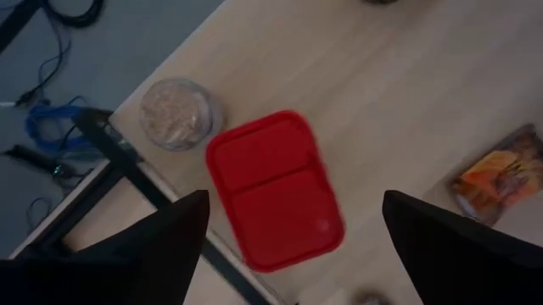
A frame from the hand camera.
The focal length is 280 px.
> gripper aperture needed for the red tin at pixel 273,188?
4.7 cm
